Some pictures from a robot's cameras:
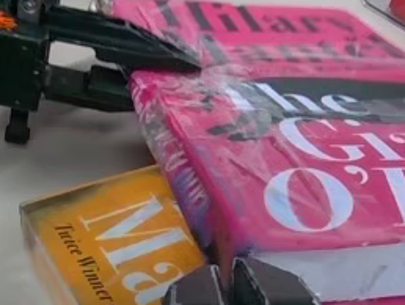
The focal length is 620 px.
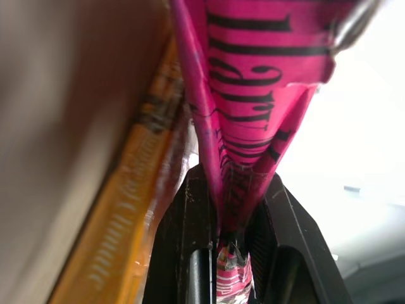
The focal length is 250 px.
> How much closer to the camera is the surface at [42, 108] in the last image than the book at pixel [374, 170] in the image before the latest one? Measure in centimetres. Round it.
15 centimeters.
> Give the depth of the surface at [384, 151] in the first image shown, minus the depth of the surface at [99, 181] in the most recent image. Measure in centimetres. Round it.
13 centimeters.
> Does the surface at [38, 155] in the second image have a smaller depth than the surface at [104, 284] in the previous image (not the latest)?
Yep.
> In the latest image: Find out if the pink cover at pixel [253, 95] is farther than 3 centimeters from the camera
Yep.
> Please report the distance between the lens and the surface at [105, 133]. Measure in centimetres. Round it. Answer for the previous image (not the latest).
34 centimeters.
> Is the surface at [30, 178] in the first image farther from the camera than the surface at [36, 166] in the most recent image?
Yep.
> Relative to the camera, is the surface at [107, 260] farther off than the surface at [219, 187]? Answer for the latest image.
Yep.
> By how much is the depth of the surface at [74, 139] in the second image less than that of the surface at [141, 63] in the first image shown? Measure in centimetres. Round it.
21 centimeters.
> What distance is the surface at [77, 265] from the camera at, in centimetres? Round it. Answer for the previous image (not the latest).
24 centimeters.
